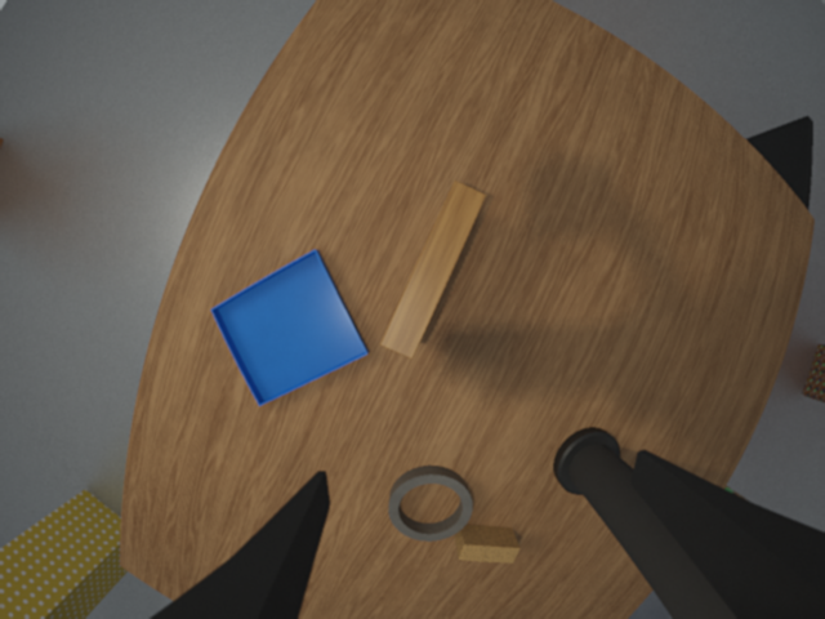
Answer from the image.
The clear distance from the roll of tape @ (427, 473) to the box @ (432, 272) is 6 inches.
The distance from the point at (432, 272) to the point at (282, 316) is 7 inches.
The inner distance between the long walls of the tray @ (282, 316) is 5 inches.
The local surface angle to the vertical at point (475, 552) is 88°.
